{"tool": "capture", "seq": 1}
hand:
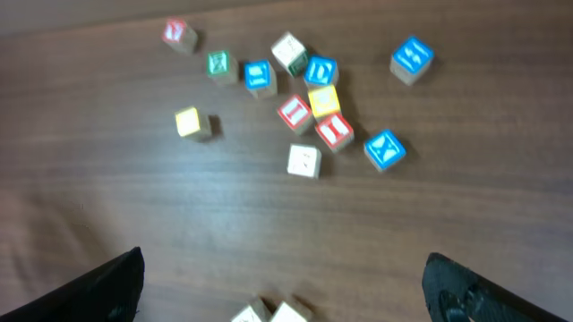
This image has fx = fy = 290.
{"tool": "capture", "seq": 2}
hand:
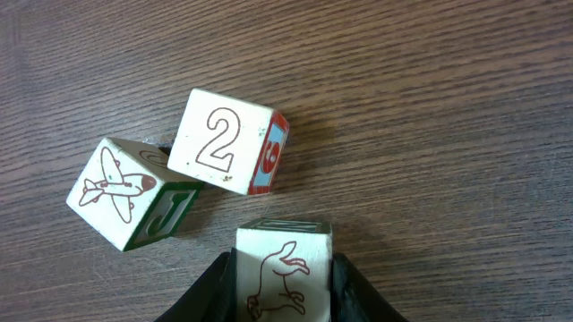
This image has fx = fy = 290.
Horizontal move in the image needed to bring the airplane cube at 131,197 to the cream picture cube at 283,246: right.
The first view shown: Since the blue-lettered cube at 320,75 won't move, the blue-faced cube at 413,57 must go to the left in the image to meet it.
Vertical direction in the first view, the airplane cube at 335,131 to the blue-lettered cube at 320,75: up.
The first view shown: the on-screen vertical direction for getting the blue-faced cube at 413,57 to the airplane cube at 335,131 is down
